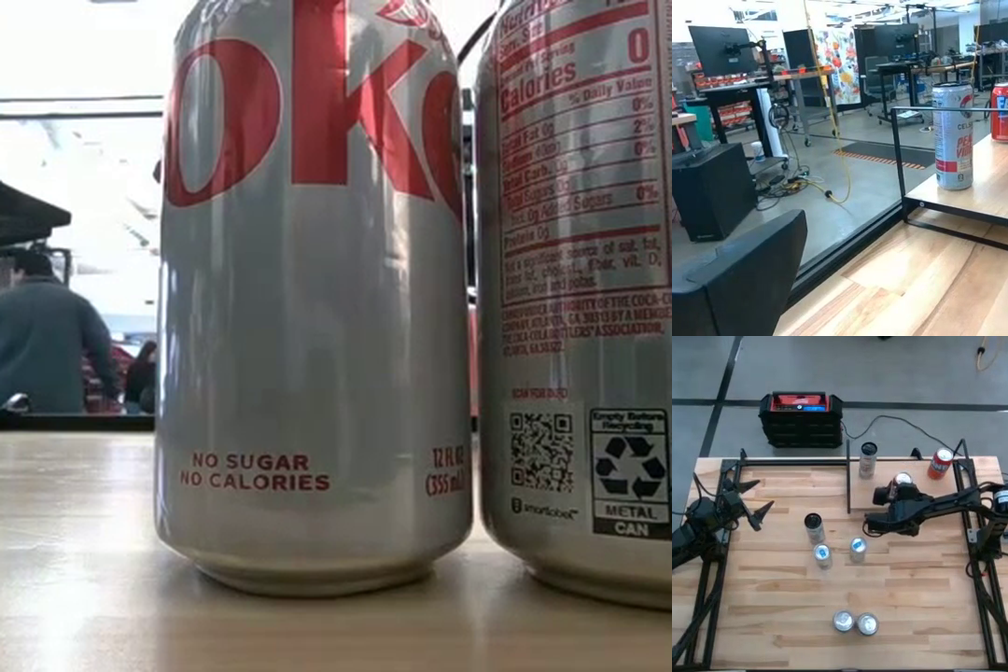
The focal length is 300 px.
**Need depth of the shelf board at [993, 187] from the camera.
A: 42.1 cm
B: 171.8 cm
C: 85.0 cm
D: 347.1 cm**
A

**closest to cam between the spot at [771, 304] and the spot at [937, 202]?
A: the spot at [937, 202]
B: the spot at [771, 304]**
B

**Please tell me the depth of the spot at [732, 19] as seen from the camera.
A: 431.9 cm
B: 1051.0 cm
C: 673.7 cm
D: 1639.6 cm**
A

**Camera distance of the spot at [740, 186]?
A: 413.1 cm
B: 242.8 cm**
B

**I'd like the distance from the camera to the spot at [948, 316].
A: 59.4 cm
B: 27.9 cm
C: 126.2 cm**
B

